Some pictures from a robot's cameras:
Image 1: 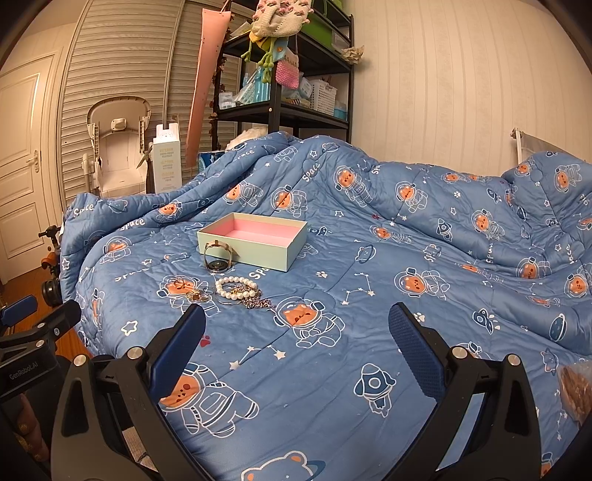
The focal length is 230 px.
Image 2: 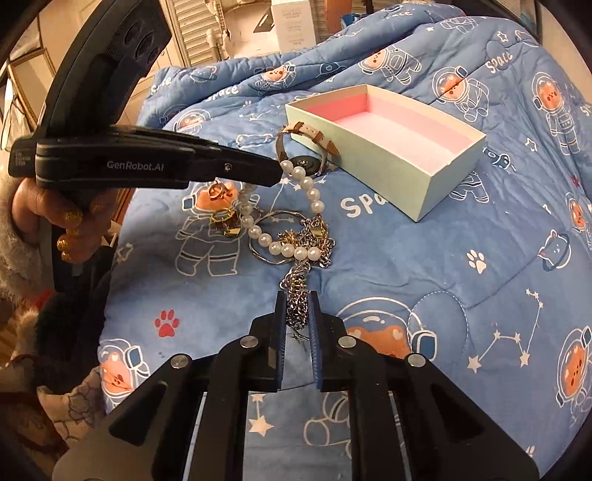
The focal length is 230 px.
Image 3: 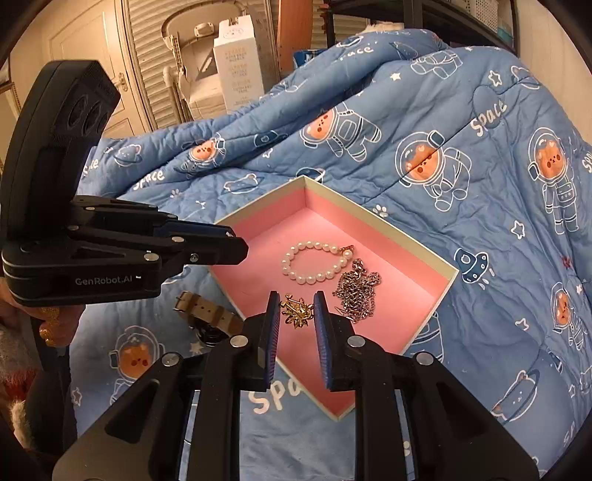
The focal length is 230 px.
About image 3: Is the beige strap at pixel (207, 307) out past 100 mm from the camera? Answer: yes
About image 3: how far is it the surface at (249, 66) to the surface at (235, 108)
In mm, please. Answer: approximately 131 mm
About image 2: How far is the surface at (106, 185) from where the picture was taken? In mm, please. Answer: approximately 68 mm
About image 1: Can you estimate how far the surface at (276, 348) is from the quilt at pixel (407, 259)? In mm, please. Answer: approximately 334 mm
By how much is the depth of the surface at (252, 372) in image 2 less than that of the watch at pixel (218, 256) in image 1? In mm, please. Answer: 377 mm
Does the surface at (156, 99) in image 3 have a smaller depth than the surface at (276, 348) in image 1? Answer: no
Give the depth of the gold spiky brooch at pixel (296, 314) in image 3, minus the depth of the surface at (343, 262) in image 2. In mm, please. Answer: 37 mm
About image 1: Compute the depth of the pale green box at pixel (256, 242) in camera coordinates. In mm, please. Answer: approximately 408 mm
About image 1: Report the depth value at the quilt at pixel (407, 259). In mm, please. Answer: approximately 439 mm
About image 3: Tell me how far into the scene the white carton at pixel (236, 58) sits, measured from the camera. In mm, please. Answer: approximately 432 mm
